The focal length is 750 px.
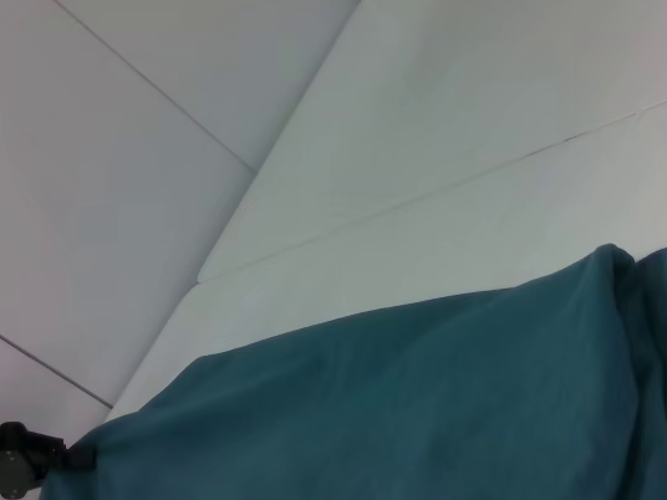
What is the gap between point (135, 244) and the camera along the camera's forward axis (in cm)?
97.8

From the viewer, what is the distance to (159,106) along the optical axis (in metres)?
1.041

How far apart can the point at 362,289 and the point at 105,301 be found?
0.461 metres

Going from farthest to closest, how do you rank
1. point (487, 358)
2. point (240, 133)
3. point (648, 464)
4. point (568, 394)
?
1. point (240, 133)
2. point (487, 358)
3. point (568, 394)
4. point (648, 464)

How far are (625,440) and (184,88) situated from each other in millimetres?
876

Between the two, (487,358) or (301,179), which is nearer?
(487,358)

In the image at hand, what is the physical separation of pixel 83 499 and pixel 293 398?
0.697 ft

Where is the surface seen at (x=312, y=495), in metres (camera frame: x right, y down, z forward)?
(-0.012, 0.147, 0.452)

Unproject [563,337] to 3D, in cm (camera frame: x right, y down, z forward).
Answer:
(11.7, 4.5, 38.7)

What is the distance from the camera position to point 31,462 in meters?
0.619

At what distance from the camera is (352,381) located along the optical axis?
0.502 metres

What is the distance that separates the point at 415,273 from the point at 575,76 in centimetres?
18.4

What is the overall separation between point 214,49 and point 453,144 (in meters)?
0.580

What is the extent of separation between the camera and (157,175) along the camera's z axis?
3.335ft

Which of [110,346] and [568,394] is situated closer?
[568,394]

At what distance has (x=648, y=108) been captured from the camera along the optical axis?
462 millimetres

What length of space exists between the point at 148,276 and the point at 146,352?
9.9 cm

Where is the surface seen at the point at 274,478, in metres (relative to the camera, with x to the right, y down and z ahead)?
(-0.038, 0.148, 0.490)

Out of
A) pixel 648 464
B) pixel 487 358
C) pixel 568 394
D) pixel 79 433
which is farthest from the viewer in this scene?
pixel 79 433

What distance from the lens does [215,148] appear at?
1.076m

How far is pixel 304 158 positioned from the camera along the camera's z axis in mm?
962

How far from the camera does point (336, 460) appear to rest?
457 mm

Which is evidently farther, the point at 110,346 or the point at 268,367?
the point at 110,346
